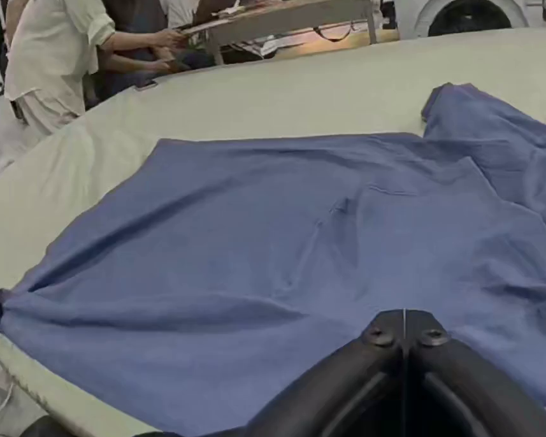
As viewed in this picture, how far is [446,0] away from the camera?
1055mm

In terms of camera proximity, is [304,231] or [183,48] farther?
[183,48]

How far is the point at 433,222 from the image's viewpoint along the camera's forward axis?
26.9 centimetres

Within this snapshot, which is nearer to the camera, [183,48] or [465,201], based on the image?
[465,201]

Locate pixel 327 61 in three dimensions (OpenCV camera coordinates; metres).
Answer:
(0.133, -0.431, 0.932)

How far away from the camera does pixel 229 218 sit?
1.281 ft

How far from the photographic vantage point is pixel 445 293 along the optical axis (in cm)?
21.3

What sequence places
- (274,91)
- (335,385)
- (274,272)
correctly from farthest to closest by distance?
(274,91), (274,272), (335,385)

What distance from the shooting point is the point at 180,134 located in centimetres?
69.8

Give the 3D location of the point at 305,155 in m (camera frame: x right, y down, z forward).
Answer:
(0.040, -0.080, 0.456)

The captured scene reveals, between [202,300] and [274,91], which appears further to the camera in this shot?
[274,91]

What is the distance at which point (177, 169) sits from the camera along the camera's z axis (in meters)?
0.538

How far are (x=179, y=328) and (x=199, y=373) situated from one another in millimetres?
47

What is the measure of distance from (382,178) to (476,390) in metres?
0.313

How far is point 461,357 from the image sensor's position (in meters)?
0.076

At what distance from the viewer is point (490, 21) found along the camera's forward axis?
1.040m

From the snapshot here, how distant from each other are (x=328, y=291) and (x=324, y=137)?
0.266 meters

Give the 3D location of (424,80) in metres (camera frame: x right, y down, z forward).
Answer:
(0.269, -0.253, 0.586)

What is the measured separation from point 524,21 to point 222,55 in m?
1.397

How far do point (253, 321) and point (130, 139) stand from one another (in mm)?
642

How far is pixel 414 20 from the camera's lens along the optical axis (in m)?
1.161

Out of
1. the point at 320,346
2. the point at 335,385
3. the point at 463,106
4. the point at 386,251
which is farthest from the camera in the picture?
the point at 463,106
